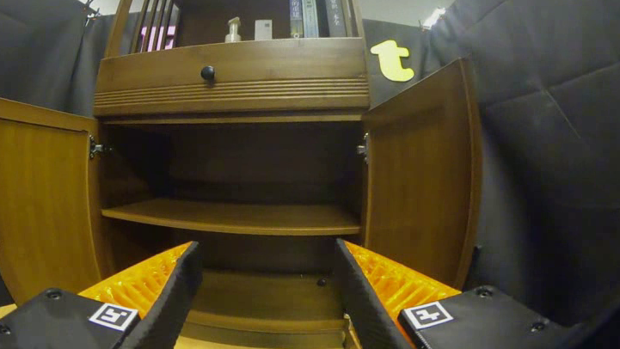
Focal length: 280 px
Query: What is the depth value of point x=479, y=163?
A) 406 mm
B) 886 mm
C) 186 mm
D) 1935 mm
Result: C
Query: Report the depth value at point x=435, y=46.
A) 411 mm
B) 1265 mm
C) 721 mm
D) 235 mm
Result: B
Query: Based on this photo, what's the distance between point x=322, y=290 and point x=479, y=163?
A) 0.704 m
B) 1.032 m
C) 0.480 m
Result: A
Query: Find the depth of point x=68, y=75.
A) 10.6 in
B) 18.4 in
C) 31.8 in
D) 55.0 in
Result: C
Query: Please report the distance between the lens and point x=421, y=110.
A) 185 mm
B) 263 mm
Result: B
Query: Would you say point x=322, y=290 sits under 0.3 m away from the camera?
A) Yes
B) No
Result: B
